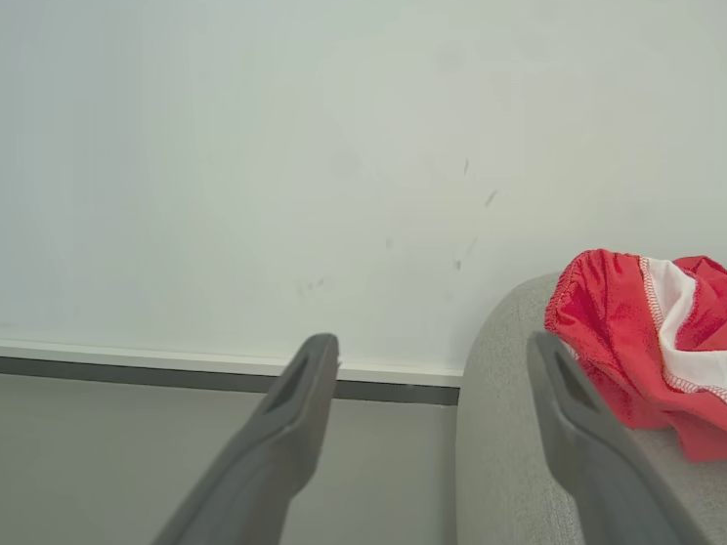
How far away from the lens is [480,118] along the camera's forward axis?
1.687 feet

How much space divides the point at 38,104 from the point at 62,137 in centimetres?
3.8

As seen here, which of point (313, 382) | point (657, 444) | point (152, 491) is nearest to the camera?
point (313, 382)

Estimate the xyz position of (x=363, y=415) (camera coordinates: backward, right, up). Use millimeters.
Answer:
(-716, 0, -217)

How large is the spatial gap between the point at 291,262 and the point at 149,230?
7.03 inches

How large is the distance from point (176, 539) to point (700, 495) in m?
0.26

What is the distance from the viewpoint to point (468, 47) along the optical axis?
487 millimetres

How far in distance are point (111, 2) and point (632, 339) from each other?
1.896 feet

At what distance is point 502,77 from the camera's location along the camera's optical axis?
0.49 metres

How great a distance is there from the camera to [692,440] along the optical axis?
219 mm

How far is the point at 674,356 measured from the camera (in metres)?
0.23

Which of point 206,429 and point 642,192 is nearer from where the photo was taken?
point 642,192

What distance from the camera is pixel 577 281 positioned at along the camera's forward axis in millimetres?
293

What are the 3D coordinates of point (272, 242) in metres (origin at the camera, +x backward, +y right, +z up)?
(-0.633, -0.110, 0.036)

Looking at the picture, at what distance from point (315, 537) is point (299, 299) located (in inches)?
11.95

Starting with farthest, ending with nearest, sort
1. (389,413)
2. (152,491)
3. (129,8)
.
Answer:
(389,413), (152,491), (129,8)

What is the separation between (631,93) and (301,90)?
0.34 m

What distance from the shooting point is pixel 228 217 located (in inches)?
24.72

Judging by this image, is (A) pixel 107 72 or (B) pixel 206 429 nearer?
(A) pixel 107 72

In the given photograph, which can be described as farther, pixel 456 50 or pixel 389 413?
pixel 389 413

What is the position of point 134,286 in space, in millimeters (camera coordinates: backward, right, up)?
(-704, -304, -22)

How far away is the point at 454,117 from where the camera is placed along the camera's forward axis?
52.0 centimetres

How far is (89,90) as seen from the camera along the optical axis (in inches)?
23.18
